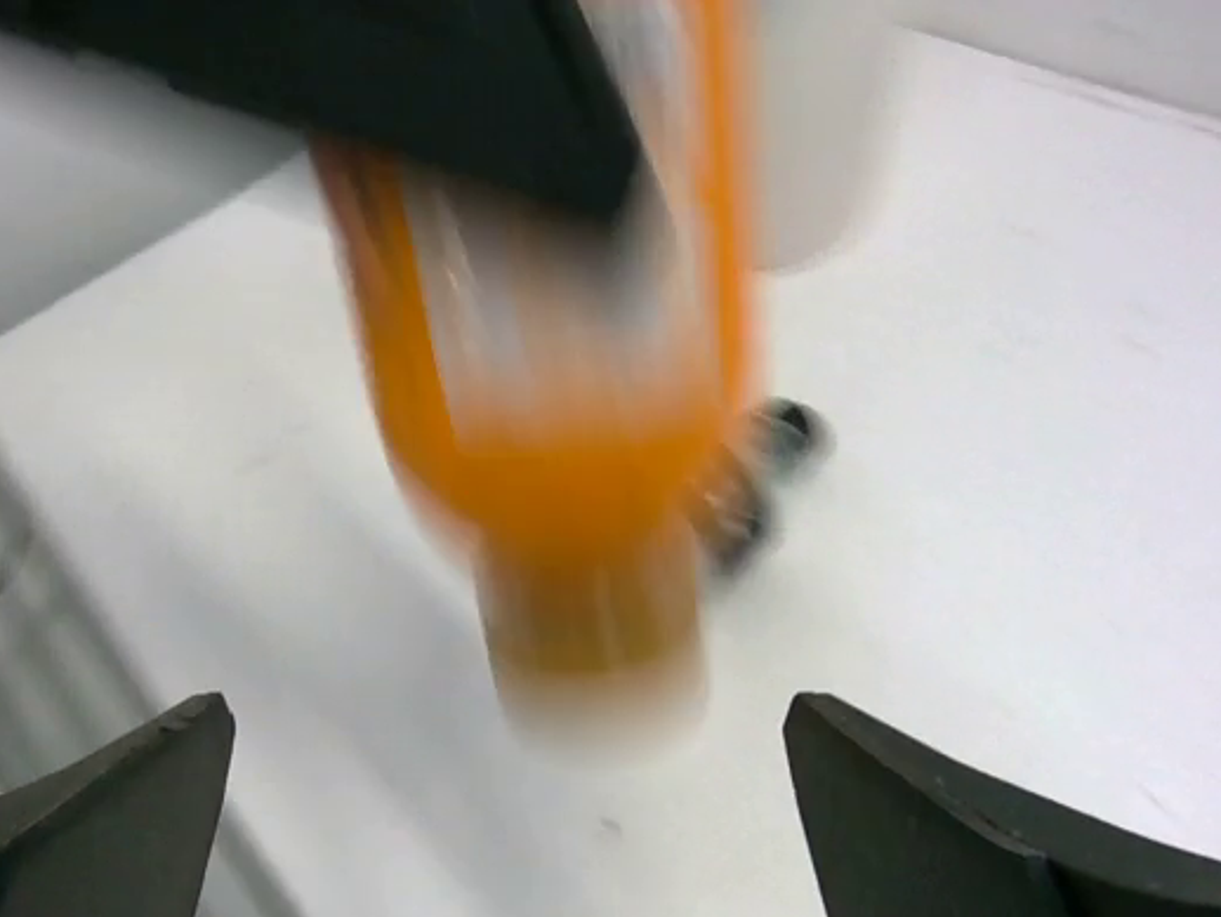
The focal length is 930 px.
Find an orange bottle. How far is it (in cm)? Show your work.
Pixel: (557, 371)
Edges: (366, 344), (746, 344)
Size in pixels = 746 − 366 = 380 px
Real size ≈ 5.6 cm
Distance from the camera = focal length × real size ÷ size in pixels = 930 × 5.6 ÷ 380 = 13.7 cm
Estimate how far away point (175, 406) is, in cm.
57.3
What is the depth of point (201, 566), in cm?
49.0
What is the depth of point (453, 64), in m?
0.107
